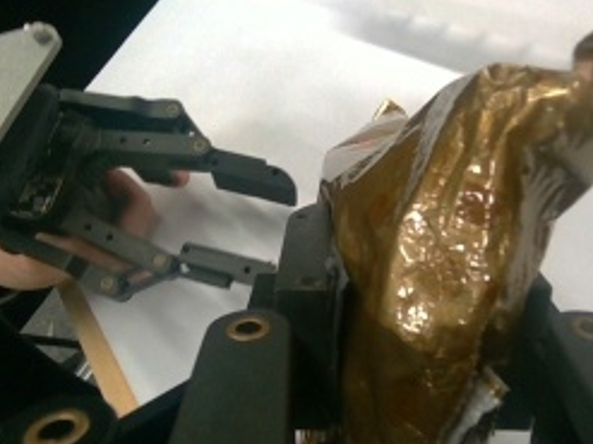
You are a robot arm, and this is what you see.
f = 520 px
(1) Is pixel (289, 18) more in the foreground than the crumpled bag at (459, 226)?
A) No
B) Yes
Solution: A
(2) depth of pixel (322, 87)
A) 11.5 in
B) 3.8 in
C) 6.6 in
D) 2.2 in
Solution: A
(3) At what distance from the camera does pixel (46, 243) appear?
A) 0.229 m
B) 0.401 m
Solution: A
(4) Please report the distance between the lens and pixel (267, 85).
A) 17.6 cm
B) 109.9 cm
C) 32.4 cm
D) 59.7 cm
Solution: C
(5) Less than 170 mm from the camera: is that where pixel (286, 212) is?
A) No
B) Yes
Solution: A
